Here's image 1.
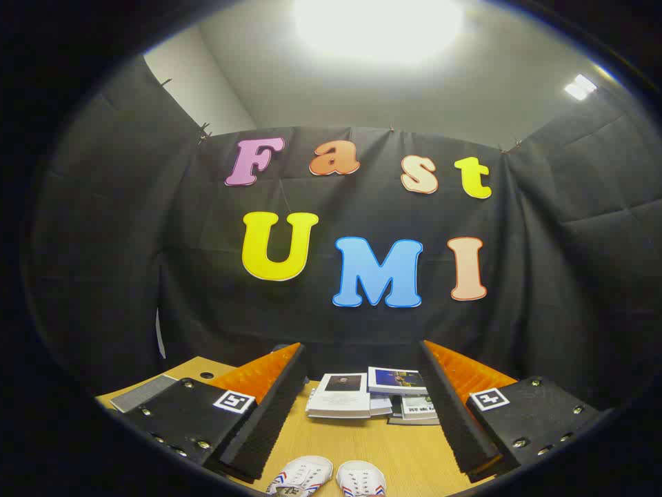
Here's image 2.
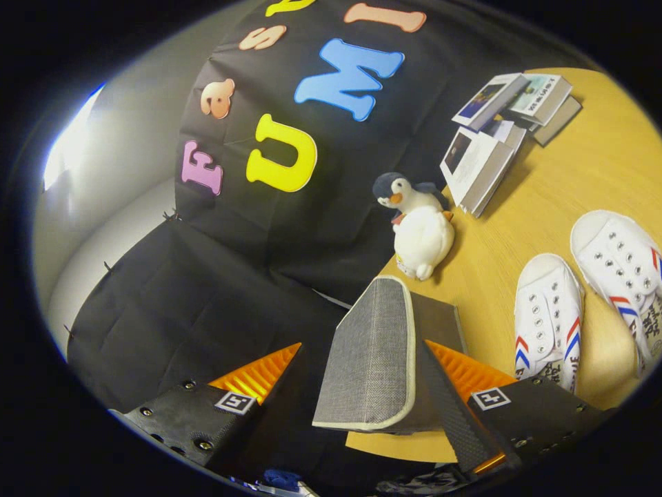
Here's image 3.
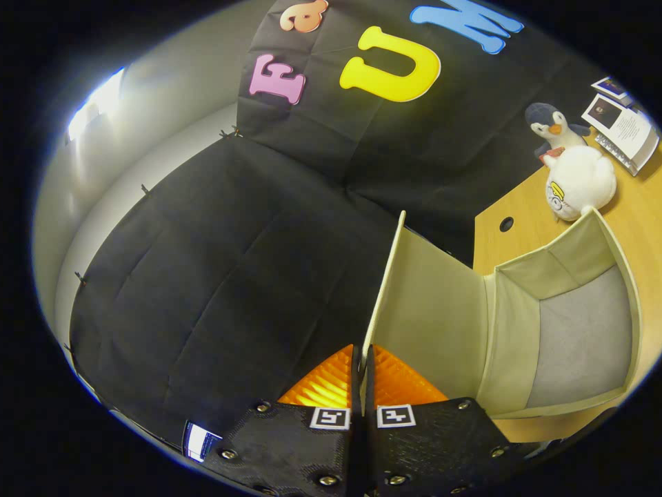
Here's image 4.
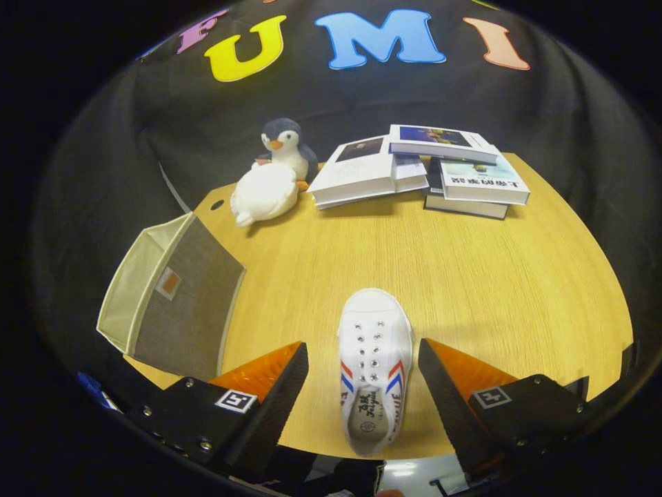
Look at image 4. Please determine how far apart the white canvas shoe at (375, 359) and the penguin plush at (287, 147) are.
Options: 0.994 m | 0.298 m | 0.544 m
0.544 m

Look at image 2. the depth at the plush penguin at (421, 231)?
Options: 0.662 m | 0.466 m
0.466 m

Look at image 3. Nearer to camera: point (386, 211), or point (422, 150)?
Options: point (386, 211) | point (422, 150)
point (422, 150)

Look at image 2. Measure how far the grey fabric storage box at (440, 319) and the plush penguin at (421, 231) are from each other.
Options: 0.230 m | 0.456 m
0.230 m

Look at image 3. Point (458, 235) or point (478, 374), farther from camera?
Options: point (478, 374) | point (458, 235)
point (458, 235)

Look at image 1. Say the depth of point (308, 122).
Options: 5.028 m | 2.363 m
2.363 m

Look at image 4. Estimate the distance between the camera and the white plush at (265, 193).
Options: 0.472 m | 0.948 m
0.472 m

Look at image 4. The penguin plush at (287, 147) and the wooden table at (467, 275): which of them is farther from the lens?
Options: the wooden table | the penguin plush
the penguin plush

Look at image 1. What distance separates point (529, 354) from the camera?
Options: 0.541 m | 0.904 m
0.541 m

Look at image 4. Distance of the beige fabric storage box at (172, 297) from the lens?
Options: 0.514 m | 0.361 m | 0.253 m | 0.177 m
0.253 m

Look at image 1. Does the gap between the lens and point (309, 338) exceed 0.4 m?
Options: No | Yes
Yes

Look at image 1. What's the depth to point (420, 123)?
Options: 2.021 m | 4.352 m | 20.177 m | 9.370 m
2.021 m

